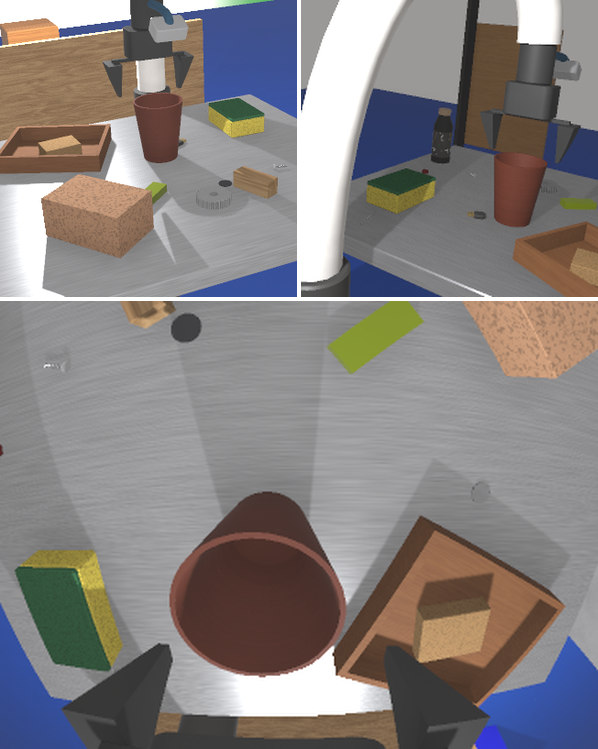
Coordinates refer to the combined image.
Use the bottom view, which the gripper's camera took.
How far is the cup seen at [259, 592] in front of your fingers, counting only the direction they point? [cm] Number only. 9
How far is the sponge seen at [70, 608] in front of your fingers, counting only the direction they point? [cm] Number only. 8
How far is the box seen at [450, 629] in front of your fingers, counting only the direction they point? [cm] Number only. 10
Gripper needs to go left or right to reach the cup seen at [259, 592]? left
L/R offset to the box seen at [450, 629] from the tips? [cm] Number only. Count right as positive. +15
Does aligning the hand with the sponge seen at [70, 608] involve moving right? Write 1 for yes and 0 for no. 0
